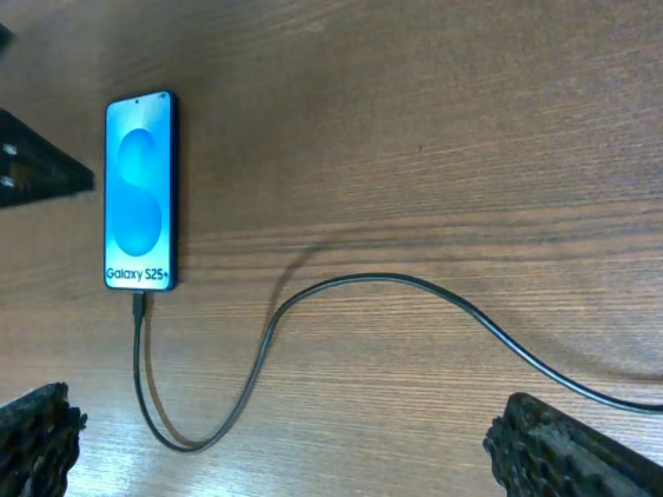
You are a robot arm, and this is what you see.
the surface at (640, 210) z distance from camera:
242 millimetres
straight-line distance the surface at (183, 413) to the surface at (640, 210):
326 millimetres
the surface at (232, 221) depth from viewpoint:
329 millimetres
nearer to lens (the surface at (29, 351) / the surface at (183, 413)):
the surface at (183, 413)
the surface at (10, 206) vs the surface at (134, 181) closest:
the surface at (10, 206)
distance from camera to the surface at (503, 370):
263 millimetres
